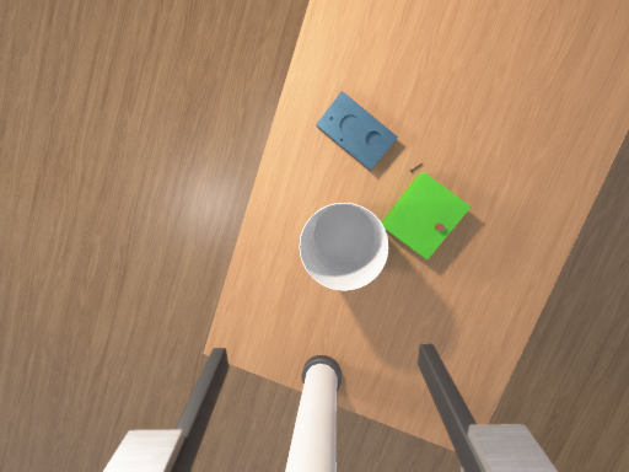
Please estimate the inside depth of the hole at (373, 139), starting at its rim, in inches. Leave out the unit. 0.4
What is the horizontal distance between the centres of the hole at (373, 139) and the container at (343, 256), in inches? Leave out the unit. 7.9
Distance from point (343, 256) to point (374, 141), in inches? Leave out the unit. 9.6
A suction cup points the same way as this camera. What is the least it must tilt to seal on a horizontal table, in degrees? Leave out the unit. 9
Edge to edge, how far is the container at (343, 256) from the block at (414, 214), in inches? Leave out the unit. 0.4
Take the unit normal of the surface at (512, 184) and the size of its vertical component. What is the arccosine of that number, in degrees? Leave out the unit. 0
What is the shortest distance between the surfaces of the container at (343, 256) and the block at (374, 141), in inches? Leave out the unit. 3.0
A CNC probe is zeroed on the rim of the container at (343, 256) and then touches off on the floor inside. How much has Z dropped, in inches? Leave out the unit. 6.8
